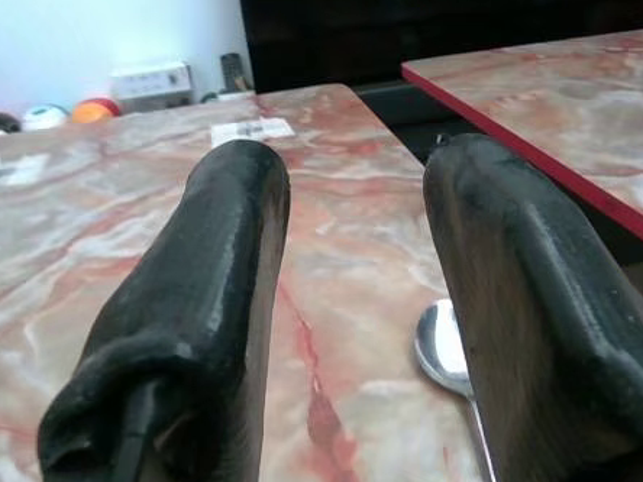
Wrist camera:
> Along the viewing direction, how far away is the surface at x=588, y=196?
17 in
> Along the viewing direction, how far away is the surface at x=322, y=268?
15 in
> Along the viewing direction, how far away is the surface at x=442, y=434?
10 in
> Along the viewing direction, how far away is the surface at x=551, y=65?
31 in
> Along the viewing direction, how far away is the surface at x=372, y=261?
15 in
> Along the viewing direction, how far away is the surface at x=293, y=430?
10 in
